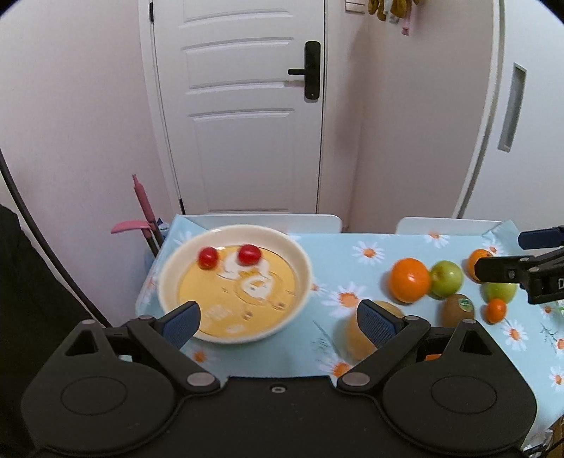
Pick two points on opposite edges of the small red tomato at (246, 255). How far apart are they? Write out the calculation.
True span: about 3.3 cm
Endpoints: (237, 255), (261, 255)
Span in pixels = 261 - 237 = 24 px
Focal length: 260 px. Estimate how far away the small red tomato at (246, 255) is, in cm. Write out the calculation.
Depth = focal length * true span / span in pixels = 260 * 3.3 / 24 = 35.8 cm
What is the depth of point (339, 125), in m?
1.12
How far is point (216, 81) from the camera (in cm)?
99.3
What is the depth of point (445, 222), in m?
0.42
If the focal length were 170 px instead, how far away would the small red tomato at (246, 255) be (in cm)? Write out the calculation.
Depth = focal length * true span / span in pixels = 170 * 3.3 / 24 = 23.4 cm
